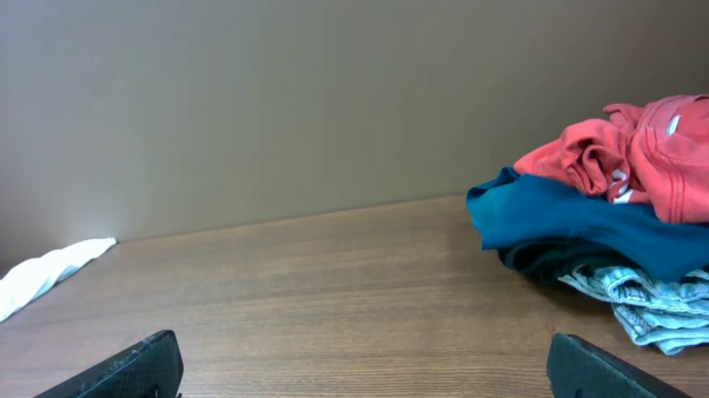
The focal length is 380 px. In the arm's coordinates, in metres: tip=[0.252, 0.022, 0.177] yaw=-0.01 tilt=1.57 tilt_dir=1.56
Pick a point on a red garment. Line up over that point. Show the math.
Red garment: at (666, 154)
Where the gripper would land: below the image
Gap right in the image ≈ 0.224 m
Gap up in the image ≈ 0.226 m
Image right, in the arm's axes = (cos(yaw), sin(yaw)) = (cos(-0.01), sin(-0.01)) = (1.000, -0.010)
Image up, in the arm's axes = (-sin(yaw), cos(yaw)) = (0.010, 1.000)
Move = gap right × image right + gap up × image up = 0.224 × (1.000, -0.010) + 0.226 × (0.010, 1.000) = (0.226, 0.224) m
Goal = tip + move = (0.252, 0.022) + (0.226, 0.224) = (0.478, 0.246) m
Distance to move = √(0.226² + 0.224²) = 0.318 m
Already lined up (within 0.02 m)? 0.318 ≥ 0.02, so no
